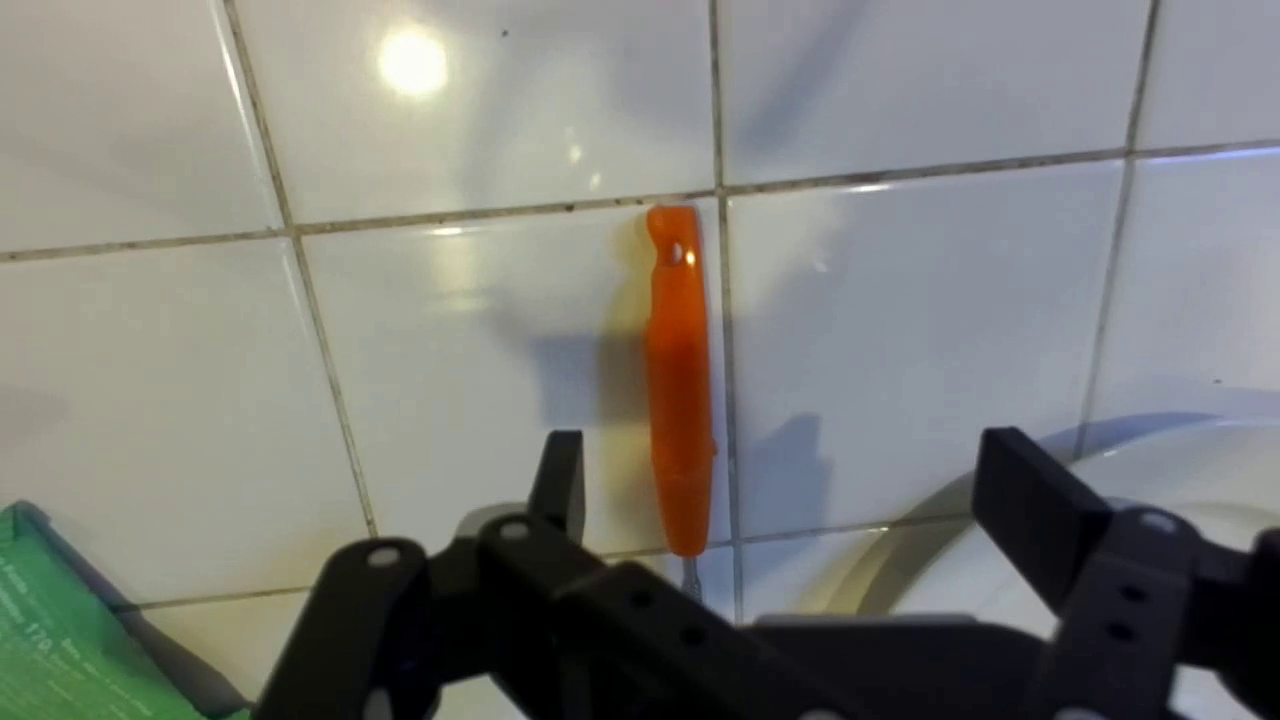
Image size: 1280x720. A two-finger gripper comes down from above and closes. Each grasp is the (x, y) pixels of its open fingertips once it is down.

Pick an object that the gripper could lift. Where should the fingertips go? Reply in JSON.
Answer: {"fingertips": [[608, 394], [744, 385]]}

